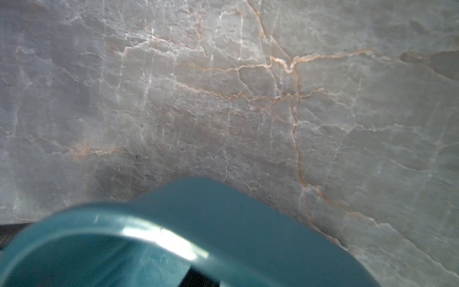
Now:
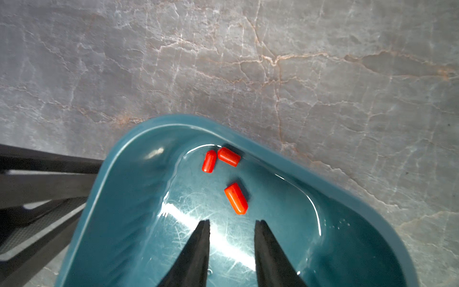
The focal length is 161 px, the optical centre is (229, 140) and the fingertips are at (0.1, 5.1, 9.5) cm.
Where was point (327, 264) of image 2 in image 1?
out of view
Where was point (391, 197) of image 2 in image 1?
out of view
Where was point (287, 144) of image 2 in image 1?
[310, 188]
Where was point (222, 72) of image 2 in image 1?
[213, 83]
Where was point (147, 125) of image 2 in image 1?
[55, 225]
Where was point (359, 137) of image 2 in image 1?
[421, 178]
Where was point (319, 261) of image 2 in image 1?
out of view
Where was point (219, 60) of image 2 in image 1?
[207, 66]
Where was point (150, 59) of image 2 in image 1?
[112, 66]
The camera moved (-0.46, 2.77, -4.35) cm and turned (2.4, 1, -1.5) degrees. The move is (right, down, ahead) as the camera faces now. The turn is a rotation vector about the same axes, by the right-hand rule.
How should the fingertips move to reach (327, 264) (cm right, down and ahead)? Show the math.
Same point in image 1: out of view, so can't triangulate
Estimated depth: about 12.3 cm
Right of the camera: about 7.4 cm
Down from the camera: about 8.9 cm
Offset = (right, down, depth) - fingertips = (7.4, 8.9, 12.3) - (0.1, 5.1, 9.5) = (7.3, 3.8, 2.8) cm
If I closed now, would that point be between the fingertips? no
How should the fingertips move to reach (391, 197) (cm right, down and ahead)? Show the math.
Same point in image 1: out of view, so can't triangulate
Estimated depth: about 12.8 cm
Right of the camera: about 12.9 cm
Down from the camera: about 4.3 cm
Offset = (right, down, depth) - fingertips = (12.9, 4.3, 12.8) - (0.1, 5.1, 9.5) = (12.8, -0.8, 3.3) cm
If I closed now, would that point be between the fingertips? no
